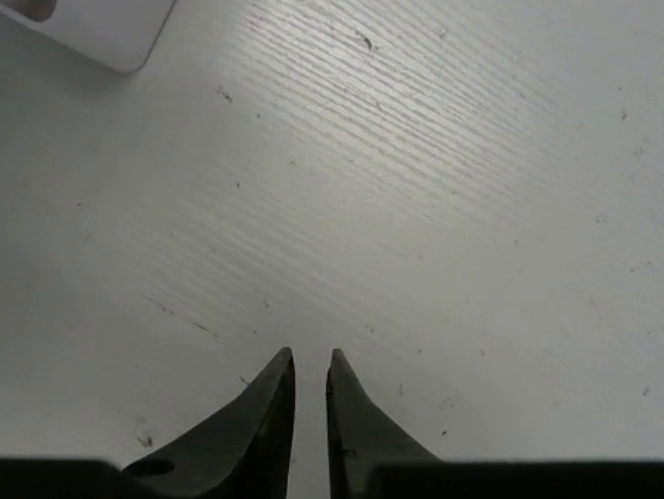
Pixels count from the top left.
By my estimate, point (276,107) is 0.24 meters from the camera.
Relative to the camera, point (359,242) sits at a depth of 0.25 meters.
The camera sees point (430,71) at a depth of 0.24 meters.
In this image, the depth of point (106,15) is roughly 0.19 meters.
The distance between the lens and point (641,296) is 0.25 meters.
The distance between the camera and point (621,208) comes out to 0.24 meters.
The vector from point (276,107) to point (621,208) has a length of 0.15 meters.
